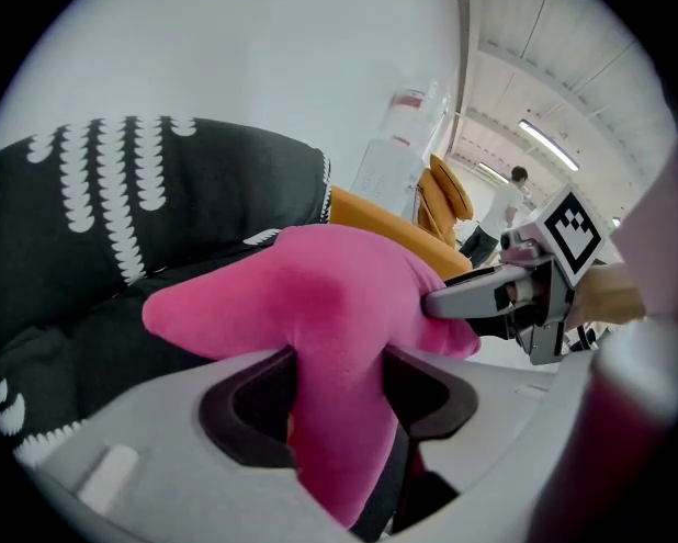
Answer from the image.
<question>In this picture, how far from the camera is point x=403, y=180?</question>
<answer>about 30.2in</answer>
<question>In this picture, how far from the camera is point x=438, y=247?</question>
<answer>about 18.8in</answer>
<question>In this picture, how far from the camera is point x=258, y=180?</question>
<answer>about 13.4in</answer>
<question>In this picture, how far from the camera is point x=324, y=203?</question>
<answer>about 22.9in</answer>
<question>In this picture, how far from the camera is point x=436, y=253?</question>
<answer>about 18.8in</answer>
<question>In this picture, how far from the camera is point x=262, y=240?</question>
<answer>about 15.9in</answer>
